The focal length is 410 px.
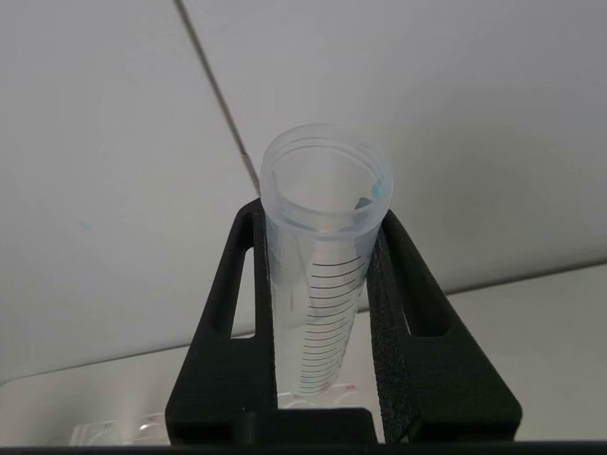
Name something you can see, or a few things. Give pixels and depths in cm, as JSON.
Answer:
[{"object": "empty graduated test tube", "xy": [319, 265], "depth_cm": 10.9}]

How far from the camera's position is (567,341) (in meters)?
0.350

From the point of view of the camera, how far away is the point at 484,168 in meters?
0.301

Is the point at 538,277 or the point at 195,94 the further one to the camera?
the point at 538,277

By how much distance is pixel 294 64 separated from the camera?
0.236m

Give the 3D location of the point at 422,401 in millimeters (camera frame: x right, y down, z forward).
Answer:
(19, 28, 66)

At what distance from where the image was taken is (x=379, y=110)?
26.2 cm

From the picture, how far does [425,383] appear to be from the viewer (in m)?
0.069

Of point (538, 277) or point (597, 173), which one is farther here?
point (538, 277)

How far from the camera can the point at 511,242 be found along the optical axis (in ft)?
1.184

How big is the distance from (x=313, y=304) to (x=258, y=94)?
0.541 ft

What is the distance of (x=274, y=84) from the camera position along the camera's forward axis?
0.243m

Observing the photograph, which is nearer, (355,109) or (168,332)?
(355,109)

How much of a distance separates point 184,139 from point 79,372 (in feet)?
1.095

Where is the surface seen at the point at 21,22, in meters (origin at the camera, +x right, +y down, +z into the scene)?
(-0.149, -0.109, 0.206)

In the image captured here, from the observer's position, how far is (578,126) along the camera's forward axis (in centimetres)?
28.3

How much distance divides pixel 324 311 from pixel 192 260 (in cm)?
23.9

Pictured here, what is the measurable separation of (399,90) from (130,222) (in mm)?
216
